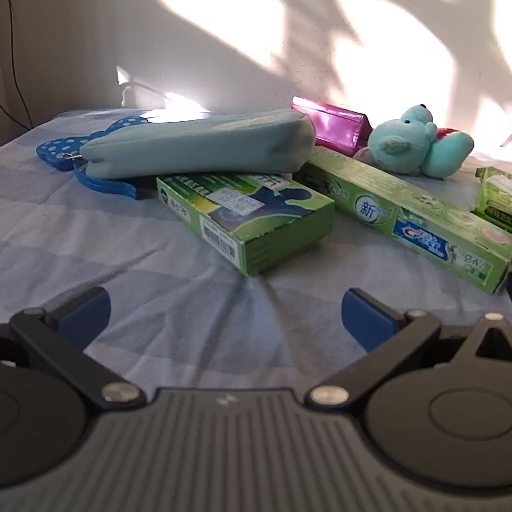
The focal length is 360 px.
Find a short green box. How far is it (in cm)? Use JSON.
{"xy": [248, 226], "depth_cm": 21.5}
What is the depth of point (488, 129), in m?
0.434
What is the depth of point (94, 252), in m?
0.246
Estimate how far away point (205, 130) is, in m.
0.281
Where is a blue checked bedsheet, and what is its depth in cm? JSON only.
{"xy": [44, 235], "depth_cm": 26.4}
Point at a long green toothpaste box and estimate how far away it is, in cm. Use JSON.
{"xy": [410, 211], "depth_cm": 23.4}
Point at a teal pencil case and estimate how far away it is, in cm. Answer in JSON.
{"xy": [196, 147], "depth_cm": 27.6}
